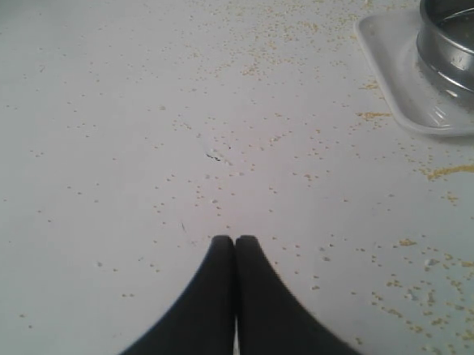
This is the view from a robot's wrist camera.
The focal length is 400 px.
### How far apart are the fingertips and the white tray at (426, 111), in centimetres?
27.9

